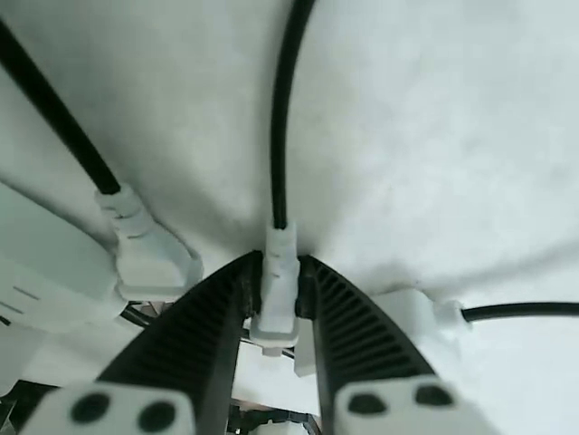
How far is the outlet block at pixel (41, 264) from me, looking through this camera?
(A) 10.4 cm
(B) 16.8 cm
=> (A)
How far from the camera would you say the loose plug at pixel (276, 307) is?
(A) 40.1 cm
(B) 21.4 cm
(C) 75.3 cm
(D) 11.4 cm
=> (D)
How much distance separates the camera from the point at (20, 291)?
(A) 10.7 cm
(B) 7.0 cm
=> (A)
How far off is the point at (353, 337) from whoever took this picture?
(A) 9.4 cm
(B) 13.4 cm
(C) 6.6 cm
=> (A)
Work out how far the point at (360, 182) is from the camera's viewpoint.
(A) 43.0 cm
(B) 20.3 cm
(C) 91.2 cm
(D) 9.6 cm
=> (D)
